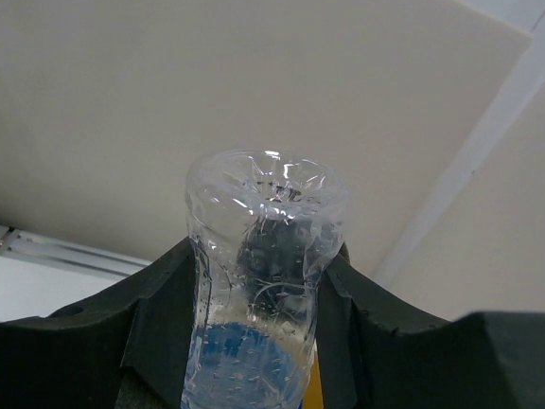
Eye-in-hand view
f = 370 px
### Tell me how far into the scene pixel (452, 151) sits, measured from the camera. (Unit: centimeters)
61.0

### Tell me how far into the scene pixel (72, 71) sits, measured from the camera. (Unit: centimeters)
49.6

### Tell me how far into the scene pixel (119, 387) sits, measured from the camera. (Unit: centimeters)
6.9

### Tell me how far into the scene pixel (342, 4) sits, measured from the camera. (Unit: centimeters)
47.1

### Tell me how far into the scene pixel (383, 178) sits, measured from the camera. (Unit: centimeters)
63.1

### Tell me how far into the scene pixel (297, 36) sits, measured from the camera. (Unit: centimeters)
48.9

